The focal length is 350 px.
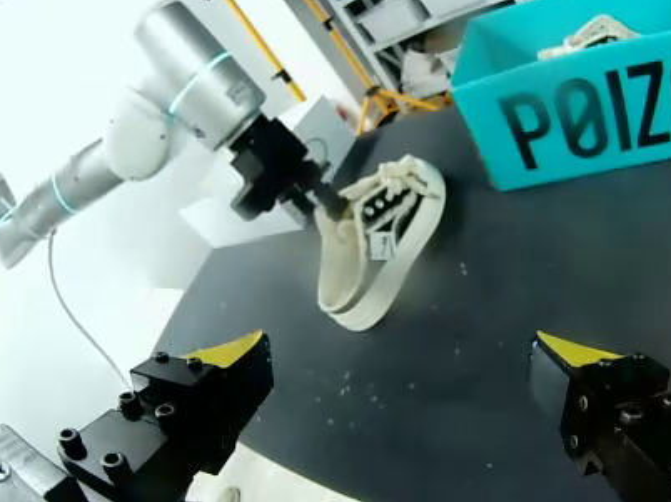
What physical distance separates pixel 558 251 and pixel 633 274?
0.086m

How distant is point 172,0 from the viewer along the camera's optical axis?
0.299 meters

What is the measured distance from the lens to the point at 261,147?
1.260 feet

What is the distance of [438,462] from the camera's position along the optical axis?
256 mm

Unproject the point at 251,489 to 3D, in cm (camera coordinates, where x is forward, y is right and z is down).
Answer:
(123.2, -40.9, 101.5)

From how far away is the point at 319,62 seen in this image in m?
2.208

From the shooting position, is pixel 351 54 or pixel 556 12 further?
pixel 351 54

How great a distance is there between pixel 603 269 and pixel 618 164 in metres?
0.142

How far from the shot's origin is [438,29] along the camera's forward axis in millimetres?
2096

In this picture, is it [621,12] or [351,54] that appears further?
[351,54]

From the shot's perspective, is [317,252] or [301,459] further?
[317,252]

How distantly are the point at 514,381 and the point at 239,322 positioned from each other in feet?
1.540

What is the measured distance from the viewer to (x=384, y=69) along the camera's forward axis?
2.444 meters

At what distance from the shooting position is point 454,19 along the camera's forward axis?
6.422 feet

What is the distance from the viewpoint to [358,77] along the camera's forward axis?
2.396 metres

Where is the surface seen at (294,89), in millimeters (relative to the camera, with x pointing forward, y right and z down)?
(1641, -231, -800)

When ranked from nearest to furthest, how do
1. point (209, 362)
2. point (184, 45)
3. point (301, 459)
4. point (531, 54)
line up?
point (209, 362) < point (184, 45) < point (301, 459) < point (531, 54)

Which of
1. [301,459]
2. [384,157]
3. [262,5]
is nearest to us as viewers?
[301,459]

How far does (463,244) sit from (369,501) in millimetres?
303

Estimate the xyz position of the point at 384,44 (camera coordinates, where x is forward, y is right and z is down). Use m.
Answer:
(2.196, 0.301, -1.471)

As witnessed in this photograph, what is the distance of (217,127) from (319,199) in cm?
15.2

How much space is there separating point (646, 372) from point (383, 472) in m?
0.287

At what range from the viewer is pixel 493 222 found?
0.387 m
